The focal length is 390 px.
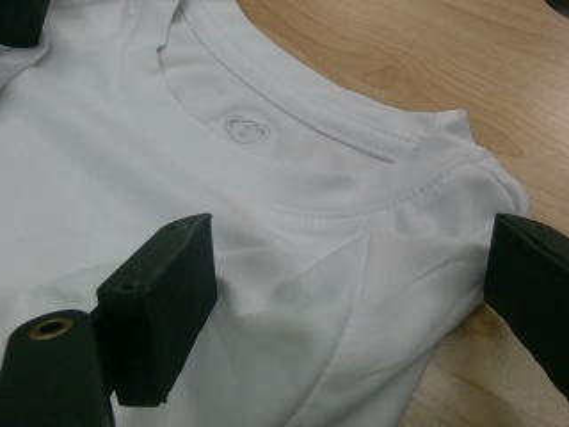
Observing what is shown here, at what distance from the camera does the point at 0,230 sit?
12.8 centimetres

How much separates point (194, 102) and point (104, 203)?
0.162 ft

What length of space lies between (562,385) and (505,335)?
0.038 meters

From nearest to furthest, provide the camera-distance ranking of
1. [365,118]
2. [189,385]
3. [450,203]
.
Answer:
[189,385]
[450,203]
[365,118]

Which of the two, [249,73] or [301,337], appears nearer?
[301,337]

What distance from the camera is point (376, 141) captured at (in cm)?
13.2

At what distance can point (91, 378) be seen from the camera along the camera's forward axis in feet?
0.175

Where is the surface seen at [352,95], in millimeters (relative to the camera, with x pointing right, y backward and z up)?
(26, -144, 45)

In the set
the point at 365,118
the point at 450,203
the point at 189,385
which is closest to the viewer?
the point at 189,385

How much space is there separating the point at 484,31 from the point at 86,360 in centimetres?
17.9

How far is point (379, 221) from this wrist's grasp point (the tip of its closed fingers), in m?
0.013

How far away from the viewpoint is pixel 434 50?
0.500ft

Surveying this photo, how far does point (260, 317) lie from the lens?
8.2 centimetres

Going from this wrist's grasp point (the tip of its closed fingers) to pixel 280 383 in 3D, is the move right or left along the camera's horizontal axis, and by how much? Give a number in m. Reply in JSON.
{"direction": "left", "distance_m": 0.020}

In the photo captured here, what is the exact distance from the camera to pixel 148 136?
141 millimetres

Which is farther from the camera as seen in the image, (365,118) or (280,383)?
(365,118)

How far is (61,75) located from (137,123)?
0.144 feet

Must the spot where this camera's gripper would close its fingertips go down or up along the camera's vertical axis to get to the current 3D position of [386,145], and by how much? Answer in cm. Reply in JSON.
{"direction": "up", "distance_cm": 3.0}

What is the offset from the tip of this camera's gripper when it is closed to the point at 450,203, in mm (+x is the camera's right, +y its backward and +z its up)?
(32, -2, 9)

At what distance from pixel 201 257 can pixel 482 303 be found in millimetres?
76

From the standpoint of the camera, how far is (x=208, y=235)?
0.289 ft

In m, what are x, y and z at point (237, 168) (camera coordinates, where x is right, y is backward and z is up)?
(-0.015, -0.132, 0.015)

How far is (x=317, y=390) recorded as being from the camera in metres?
0.084

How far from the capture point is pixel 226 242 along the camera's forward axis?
0.103 meters

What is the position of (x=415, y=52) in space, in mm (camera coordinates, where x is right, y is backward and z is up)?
(53, -153, 66)

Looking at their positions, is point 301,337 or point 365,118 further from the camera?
point 365,118

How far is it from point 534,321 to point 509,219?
2.1cm
